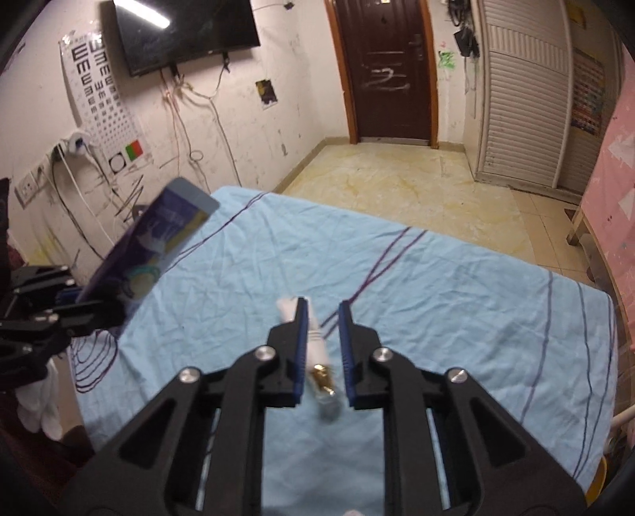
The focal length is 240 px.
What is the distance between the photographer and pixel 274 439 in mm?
120

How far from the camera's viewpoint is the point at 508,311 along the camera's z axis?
0.485ft

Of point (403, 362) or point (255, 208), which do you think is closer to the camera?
point (403, 362)

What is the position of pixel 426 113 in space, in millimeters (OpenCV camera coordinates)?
(986, -1294, 1891)

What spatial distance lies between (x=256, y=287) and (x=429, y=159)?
6.986 ft

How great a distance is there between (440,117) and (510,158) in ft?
2.739

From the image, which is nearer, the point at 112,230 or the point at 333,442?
the point at 333,442

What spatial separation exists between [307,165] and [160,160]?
4.831 feet

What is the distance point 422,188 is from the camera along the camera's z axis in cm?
161.1

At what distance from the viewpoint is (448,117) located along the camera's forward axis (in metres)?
1.816

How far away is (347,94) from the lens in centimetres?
202.3

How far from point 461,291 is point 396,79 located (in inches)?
92.20

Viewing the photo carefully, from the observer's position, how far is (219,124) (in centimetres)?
116.8

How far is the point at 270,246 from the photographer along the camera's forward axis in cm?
25.5

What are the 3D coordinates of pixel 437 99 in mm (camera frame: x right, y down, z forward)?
(1044, -1368, 1723)

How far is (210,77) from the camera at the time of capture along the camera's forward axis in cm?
99.0

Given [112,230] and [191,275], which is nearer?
[191,275]

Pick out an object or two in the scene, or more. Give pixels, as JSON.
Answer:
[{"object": "television", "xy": [186, 31]}, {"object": "tube", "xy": [321, 369]}]
